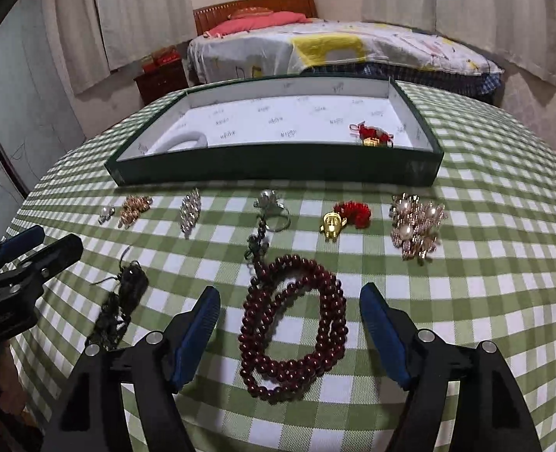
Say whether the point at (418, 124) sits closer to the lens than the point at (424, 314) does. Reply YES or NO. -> NO
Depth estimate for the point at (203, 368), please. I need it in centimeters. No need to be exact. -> 10
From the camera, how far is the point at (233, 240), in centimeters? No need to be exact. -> 16
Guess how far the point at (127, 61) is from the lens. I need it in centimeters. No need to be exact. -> 147
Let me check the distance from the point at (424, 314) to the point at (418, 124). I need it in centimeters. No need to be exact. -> 17
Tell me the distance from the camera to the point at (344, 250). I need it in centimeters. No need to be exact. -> 14
